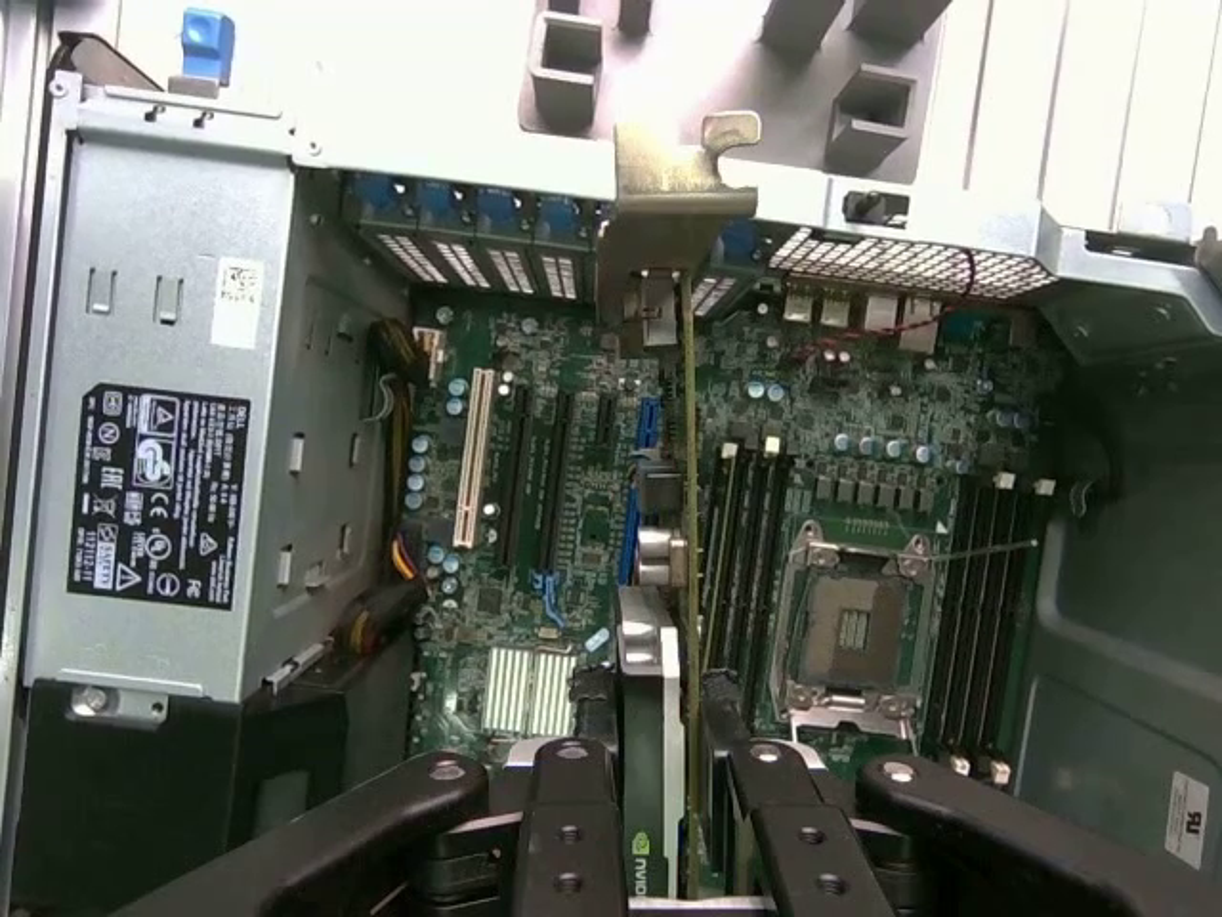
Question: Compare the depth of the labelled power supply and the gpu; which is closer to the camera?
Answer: The gpu.

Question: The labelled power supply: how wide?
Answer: 5.2 inches.

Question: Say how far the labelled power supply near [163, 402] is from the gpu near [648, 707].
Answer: 7.0 inches.

